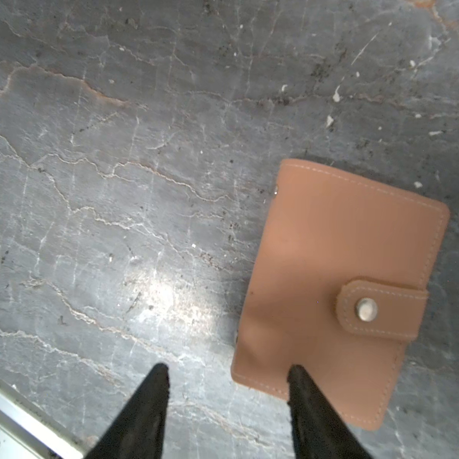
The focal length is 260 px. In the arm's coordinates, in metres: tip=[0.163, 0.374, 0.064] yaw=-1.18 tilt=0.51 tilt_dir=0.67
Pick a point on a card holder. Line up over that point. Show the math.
Card holder: pixel (336, 286)
Going straight down, the gripper lands at: (237, 340)
Offset right in the picture ≈ 0.046 m
Offset up in the picture ≈ 0.025 m
Picture right, in the arm's axes = (cos(yaw), sin(yaw)) = (cos(-1.18), sin(-1.18)) = (0.381, -0.925)
Picture up, in the arm's axes = (-sin(yaw), cos(yaw)) = (0.925, 0.381)
Move = offset right × picture right + offset up × picture up = 0.046 × (0.381, -0.925) + 0.025 × (0.925, 0.381) = (0.041, -0.033) m
New position = tip + move = (0.163, 0.374) + (0.041, -0.033) = (0.204, 0.341) m
Distance to move = √(0.041² + (-0.033)²) = 0.053 m
Lined up before the move (within 0.02 m)? 0.053 ≥ 0.02, so no
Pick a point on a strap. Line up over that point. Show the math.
Strap: pixel (380, 310)
Going straight down, the gripper lands at: (237, 340)
Offset right in the picture ≈ 0.064 m
Offset up in the picture ≈ 0.017 m
Picture right, in the arm's axes = (cos(yaw), sin(yaw)) = (cos(-1.18), sin(-1.18)) = (0.381, -0.925)
Picture up, in the arm's axes = (-sin(yaw), cos(yaw)) = (0.925, 0.381)
Move = offset right × picture right + offset up × picture up = 0.064 × (0.381, -0.925) + 0.017 × (0.925, 0.381) = (0.040, -0.053) m
New position = tip + move = (0.163, 0.374) + (0.040, -0.053) = (0.203, 0.321) m
Distance to move = √(0.040² + (-0.053)²) = 0.066 m
Lined up before the move (within 0.02 m)? 0.066 ≥ 0.02, so no
